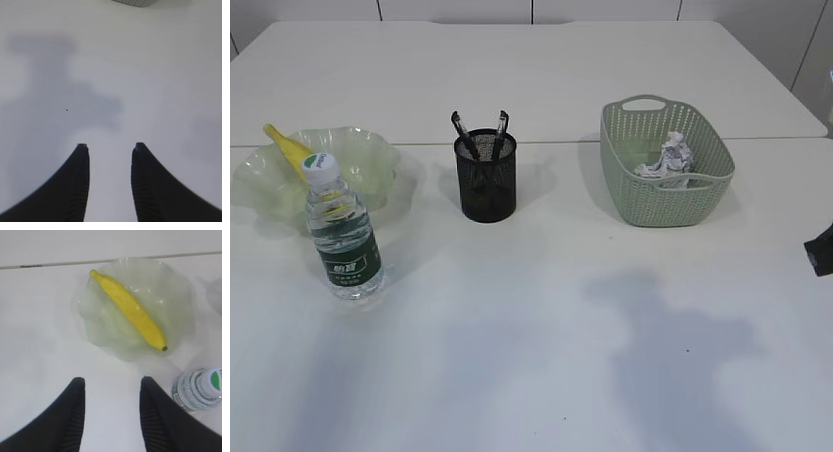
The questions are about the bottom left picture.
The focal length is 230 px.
Q: Where along the depth axis is the bottle cap near (215,383), counting from the camera?
(A) 10 inches (B) 17 inches
A: (A) 10 inches
Q: i need the depth for point (218,338)
(A) 13 inches (B) 9 inches (C) 18 inches
A: (C) 18 inches
Q: Where along the depth axis is the pale green wavy plate near (177,295), counting from the camera?
(A) 35 inches (B) 18 inches
A: (B) 18 inches
Q: Is point (48,277) farther from the camera than the yellow banana near (131,311), or is it the other way around?
(A) point (48,277) (B) the yellow banana near (131,311)
A: (A) point (48,277)
Q: Judge whether point (155,423) lies more than 9 inches away from the camera.
(A) Yes (B) No
A: (B) No
